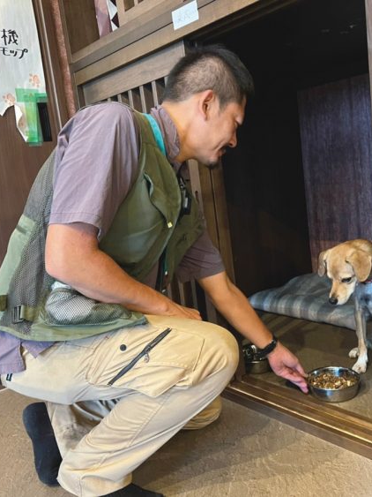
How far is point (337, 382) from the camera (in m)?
1.670
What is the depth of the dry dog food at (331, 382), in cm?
173.7
